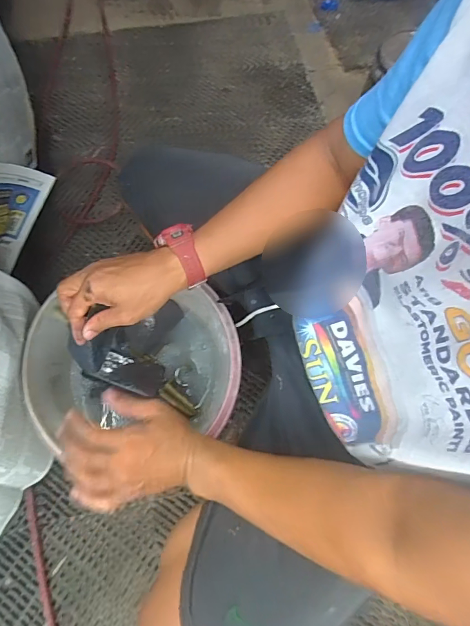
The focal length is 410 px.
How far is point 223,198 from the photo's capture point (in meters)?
0.589

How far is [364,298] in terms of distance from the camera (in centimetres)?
41.4

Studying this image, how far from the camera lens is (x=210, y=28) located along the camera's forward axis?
1.098m

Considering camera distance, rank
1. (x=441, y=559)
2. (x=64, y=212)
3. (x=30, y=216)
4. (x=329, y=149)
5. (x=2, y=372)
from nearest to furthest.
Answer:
1. (x=441, y=559)
2. (x=329, y=149)
3. (x=2, y=372)
4. (x=30, y=216)
5. (x=64, y=212)

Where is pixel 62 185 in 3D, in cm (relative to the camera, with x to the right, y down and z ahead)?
(-41.8, -31.0, 89.3)

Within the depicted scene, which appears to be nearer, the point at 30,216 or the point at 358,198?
the point at 358,198

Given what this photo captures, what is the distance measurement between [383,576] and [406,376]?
145 mm

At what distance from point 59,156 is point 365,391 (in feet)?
2.885

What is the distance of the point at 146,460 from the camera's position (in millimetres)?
488

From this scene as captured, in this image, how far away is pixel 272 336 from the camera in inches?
22.89

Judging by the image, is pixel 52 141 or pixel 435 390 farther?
pixel 52 141

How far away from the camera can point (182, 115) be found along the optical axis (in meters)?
1.006

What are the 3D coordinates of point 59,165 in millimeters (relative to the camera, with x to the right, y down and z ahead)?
(-439, -367, 910)

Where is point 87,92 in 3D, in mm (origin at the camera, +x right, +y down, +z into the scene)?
(-403, -607, 980)

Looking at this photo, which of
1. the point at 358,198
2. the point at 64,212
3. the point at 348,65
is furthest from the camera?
the point at 348,65

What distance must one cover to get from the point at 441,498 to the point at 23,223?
661mm

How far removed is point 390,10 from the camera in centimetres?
117.0

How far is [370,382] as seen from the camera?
1.418 ft

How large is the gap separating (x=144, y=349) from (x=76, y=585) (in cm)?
42.1

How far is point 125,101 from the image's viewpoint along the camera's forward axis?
3.266 feet

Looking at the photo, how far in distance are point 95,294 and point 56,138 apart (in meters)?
0.731

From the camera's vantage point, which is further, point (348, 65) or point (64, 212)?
point (348, 65)

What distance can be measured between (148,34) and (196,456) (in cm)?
115.3
